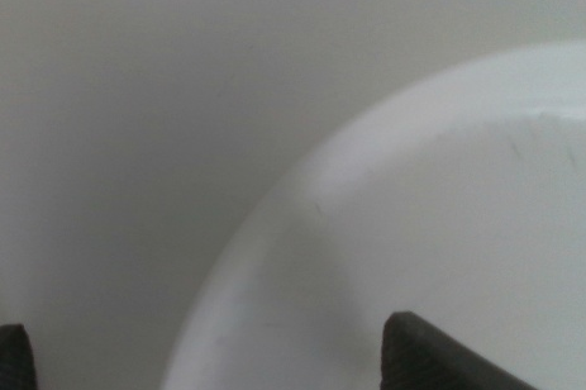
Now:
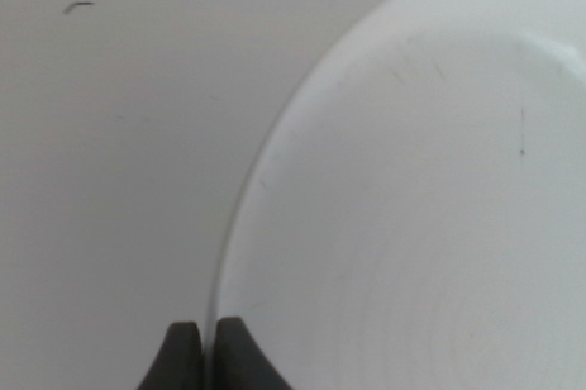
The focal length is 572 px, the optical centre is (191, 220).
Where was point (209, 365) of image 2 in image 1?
on the gripper
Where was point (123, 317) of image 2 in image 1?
out of view
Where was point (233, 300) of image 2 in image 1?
moved
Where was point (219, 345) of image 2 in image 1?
on the gripper
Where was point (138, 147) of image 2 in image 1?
out of view
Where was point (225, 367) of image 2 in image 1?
on the gripper
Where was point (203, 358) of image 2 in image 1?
on the gripper
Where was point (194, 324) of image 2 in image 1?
on the gripper
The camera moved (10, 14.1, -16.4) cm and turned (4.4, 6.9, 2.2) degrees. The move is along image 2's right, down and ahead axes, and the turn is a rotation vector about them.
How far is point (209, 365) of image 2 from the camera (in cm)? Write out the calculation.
Match in image 1: it moves with the camera, so can't triangulate
Estimated depth ≈ 11.1 cm
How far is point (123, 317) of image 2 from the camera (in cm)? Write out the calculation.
Match in image 1: out of view, so can't triangulate
Estimated depth ≈ 29.5 cm
